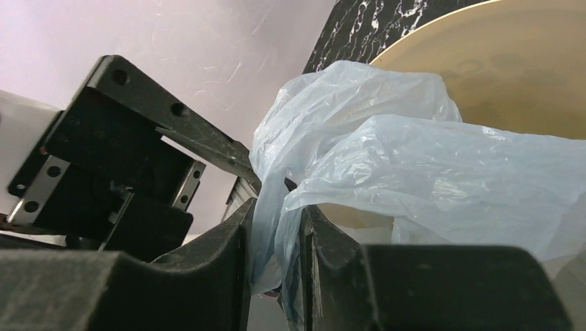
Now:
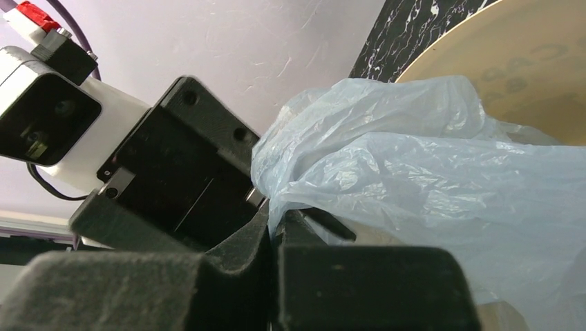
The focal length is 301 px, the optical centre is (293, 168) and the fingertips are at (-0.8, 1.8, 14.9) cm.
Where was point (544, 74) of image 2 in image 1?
[467, 84]
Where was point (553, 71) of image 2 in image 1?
[474, 82]
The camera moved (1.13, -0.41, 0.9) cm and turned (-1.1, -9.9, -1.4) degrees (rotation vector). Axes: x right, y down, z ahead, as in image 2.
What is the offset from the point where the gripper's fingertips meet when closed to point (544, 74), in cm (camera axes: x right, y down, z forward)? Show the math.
Same point in image 1: (467, 84)
Lens distortion: small
With the camera's turn undone = (467, 84) rotated by (1.1, 9.9, 1.4) degrees = (549, 72)
Disparity in x = 549 - 544 = 5 px, too small to triangulate
Estimated depth ≈ 22.5 cm
Right of the camera ≈ 19.1 cm
Down from the camera ≈ -7.2 cm
From the fingertips = (right, down, depth) - fingertips = (19.1, -7.2, 22.5) - (-0.8, 1.8, 14.9) = (19.9, -9.0, 7.6) cm
Would the fingertips close on that exact spot? no
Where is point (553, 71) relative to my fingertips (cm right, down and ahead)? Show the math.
Same point in image 1: (474, 82)
Lens distortion: small
With the camera's turn undone = (474, 82) rotated by (1.1, 9.9, 1.4) degrees = (558, 69)
Disparity in x = 558 - 553 = 5 px, too small to triangulate
Estimated depth ≈ 22.0 cm
Right of the camera ≈ 19.3 cm
Down from the camera ≈ -7.2 cm
From the fingertips = (right, down, depth) - fingertips = (19.3, -7.2, 22.0) - (-0.8, 1.8, 14.9) = (20.1, -9.0, 7.1) cm
Would the fingertips close on that exact spot? no
